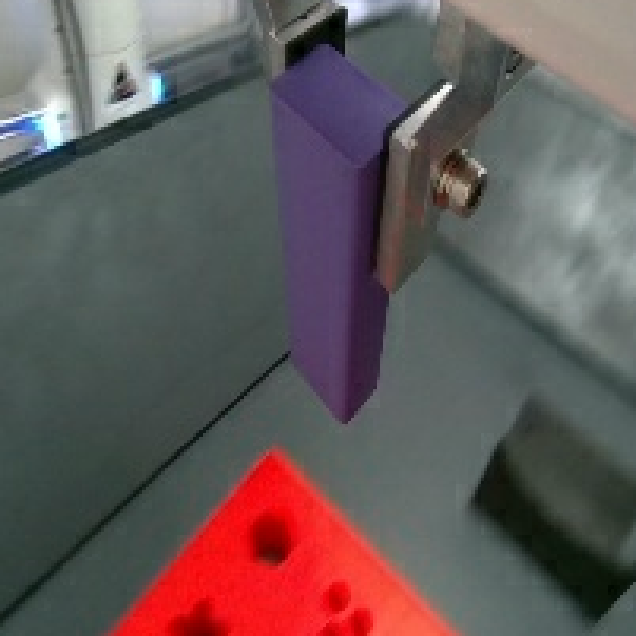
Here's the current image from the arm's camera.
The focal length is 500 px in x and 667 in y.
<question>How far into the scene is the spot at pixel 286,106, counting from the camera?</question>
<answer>~12.0cm</answer>
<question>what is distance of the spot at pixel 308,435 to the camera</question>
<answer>~47.9cm</answer>
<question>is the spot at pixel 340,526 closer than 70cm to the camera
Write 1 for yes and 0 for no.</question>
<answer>1</answer>
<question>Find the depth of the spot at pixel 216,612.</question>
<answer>~33.4cm</answer>
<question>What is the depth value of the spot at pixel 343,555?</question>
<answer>~36.4cm</answer>
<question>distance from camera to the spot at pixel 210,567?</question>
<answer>~34.9cm</answer>
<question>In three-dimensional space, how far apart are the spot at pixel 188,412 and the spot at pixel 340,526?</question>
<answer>~16.5cm</answer>
